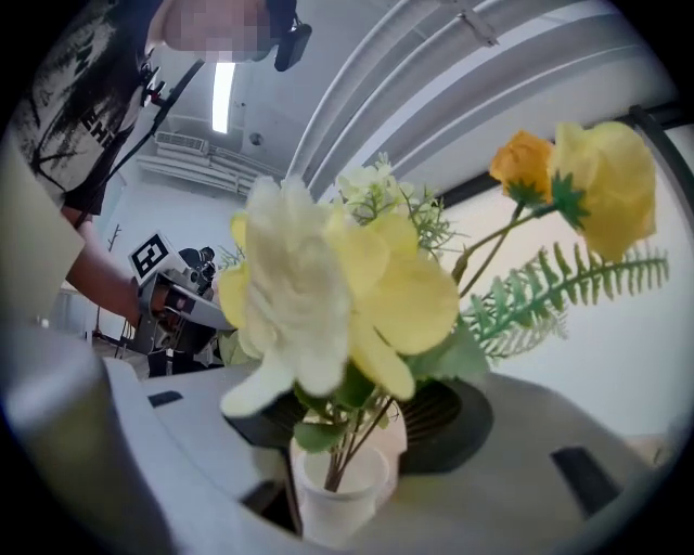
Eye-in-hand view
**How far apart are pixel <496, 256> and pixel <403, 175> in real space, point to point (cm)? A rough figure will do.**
approximately 61 centimetres

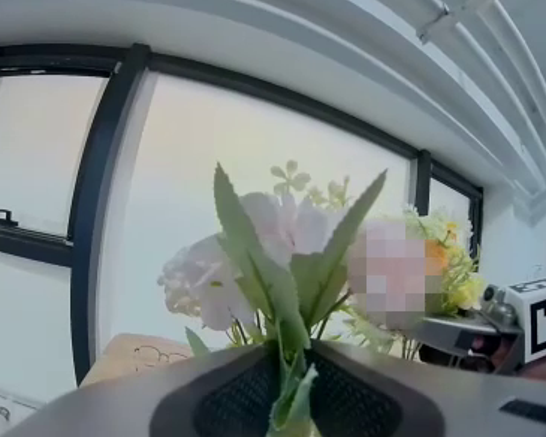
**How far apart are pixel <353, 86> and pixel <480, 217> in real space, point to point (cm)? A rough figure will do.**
approximately 163 centimetres

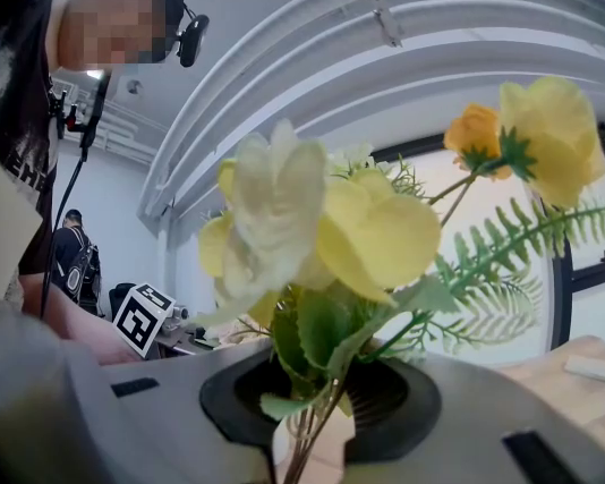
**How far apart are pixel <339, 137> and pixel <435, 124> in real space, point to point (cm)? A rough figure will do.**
approximately 50 centimetres

